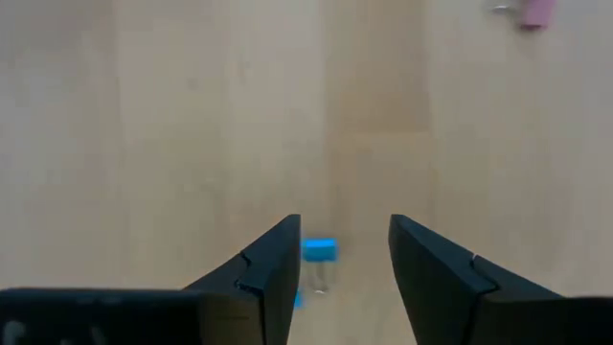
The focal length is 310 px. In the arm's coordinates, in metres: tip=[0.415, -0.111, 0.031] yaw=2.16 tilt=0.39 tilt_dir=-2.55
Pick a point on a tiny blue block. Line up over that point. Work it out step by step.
Tiny blue block: at (319, 250)
Spot straight below the gripper: (330, 218)
Gap right in the picture ≈ -0.006 m
Gap up in the picture ≈ -0.016 m
Picture right, in the arm's axes = (cos(yaw), sin(yaw)) = (cos(2.16), sin(2.16)) = (-0.556, 0.831)
Picture up, in the arm's axes = (-sin(yaw), cos(yaw)) = (-0.831, -0.556)
Move = gap right * picture right + gap up * picture up = -0.006 * (-0.556, 0.831) + (-0.016) * (-0.831, -0.556) = (0.017, 0.004) m
Goal = tip + move = (0.415, -0.111) + (0.017, 0.004) = (0.432, -0.107) m
Length of the move = sqrt(0.017^2 + 0.004^2) = 0.017 m
Lined up to begin with (within 0.02 m)? 0.017 < 0.02, so yes
